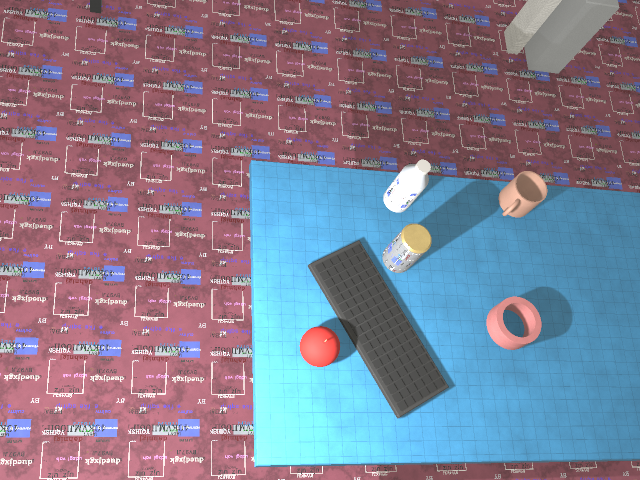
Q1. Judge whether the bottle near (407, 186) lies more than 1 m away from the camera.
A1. yep

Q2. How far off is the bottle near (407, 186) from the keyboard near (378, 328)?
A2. roughly 0.30 m

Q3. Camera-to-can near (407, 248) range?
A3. roughly 1.61 m

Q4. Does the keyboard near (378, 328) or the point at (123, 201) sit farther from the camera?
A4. the point at (123, 201)

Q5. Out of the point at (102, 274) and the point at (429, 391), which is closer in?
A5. the point at (429, 391)

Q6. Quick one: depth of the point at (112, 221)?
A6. roughly 2.46 m

